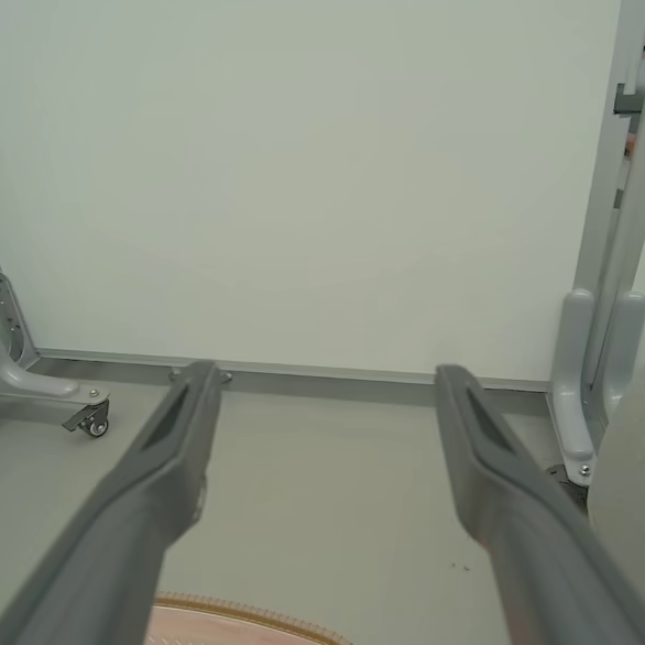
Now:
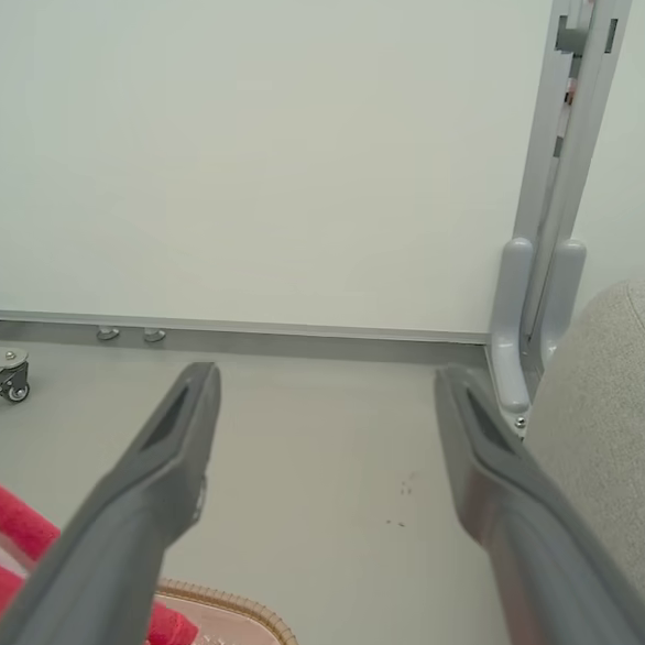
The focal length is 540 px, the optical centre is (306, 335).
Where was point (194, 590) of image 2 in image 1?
[271, 616]
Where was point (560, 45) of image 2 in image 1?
[619, 109]
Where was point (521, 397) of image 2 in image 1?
[585, 446]
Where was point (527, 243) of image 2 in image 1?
[588, 294]
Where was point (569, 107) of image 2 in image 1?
[628, 161]
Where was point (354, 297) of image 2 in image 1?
[416, 344]
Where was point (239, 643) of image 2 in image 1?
out of view
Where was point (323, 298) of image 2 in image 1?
[385, 344]
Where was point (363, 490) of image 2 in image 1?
[427, 533]
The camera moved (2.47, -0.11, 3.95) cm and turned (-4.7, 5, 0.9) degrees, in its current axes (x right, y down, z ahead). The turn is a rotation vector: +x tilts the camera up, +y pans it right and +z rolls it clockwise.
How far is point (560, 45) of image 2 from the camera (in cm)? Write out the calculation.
Same point in image 1: (619, 109)
Lens distortion: small
Without the rotation = (619, 109) rotated by (4.7, -5, -0.9) degrees = (566, 62)
Disparity in y = 62 - 45 = 17 px
Pixels from centre = 62 - 335 = -273 px
Depth = (focal length × move down - pixels from centre × move ahead) / disparity = (540 × (-0.11) - (-273) × 3.95) / 17 = (-59.4 - (-1078.35)) / 17 = 1018.95 / 17 = 59.9 cm
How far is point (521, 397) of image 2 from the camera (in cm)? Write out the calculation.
Same point in image 1: (585, 446)
Lens distortion: small
Without the rotation = (585, 446) rotated by (4.7, -5, -0.9) degrees = (526, 393)
Disparity in x = 526 - 521 = 5 px, too small to triangulate
Depth by eye ≈ 69.3 cm
